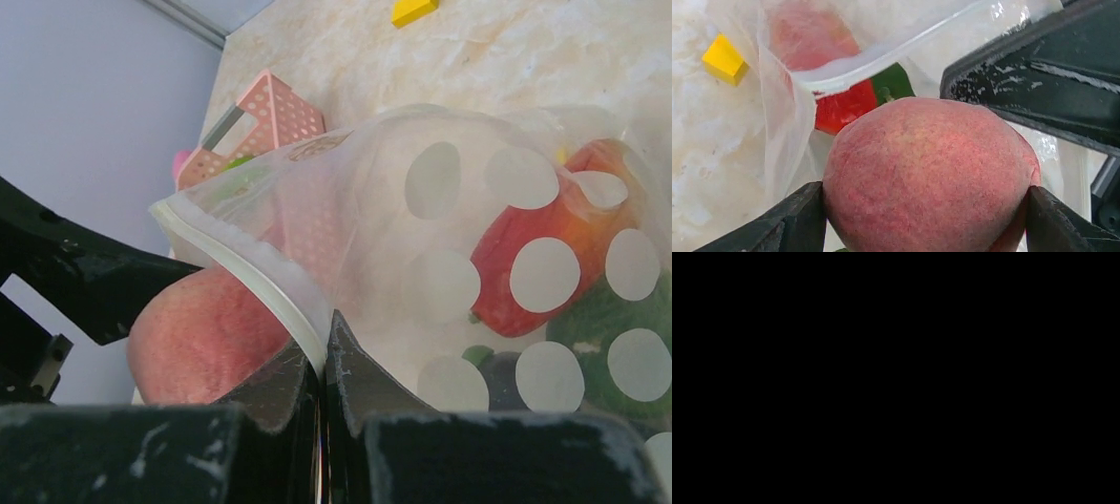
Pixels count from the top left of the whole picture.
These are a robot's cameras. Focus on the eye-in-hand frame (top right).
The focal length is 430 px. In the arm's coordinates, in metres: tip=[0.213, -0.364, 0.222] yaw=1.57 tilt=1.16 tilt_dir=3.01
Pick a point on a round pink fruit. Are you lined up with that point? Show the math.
Round pink fruit: at (931, 167)
Where the gripper would land if it went straight down: (924, 198)
Offset right in the image ≈ -0.006 m
Offset up in the image ≈ 0.005 m
Image right, in the arm's axes = (cos(yaw), sin(yaw)) = (cos(1.57), sin(1.57)) = (0.001, 1.000)
Image up, in the arm's axes = (-sin(yaw), cos(yaw)) = (-1.000, 0.001)
Move = offset right × image right + offset up × image up = -0.006 × (0.001, 1.000) + 0.005 × (-1.000, 0.001) = (-0.005, -0.006) m
Target = tip + move = (0.213, -0.364) + (-0.005, -0.006) = (0.208, -0.370) m
Length of the move = √((-0.005)² + (-0.006)²) = 0.008 m
Lined up (within 0.02 m)? 0.008 < 0.02, so yes
